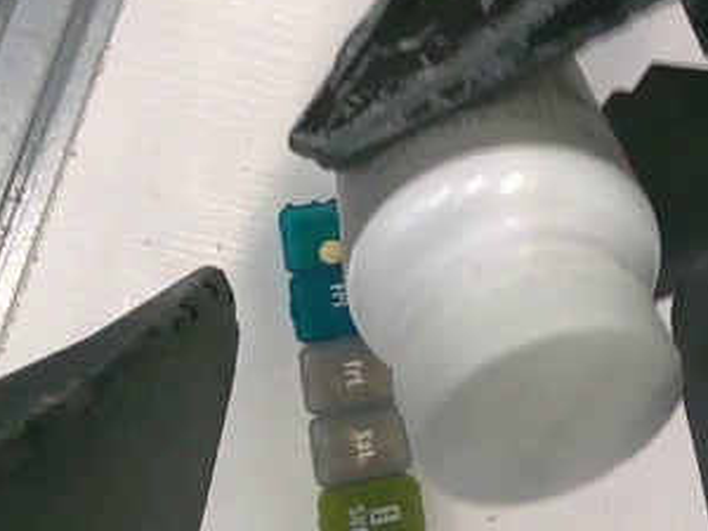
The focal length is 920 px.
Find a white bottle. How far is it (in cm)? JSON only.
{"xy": [501, 239], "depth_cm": 12.6}
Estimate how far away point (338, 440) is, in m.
0.364
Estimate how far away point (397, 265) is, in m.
0.131
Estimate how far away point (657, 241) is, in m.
0.144
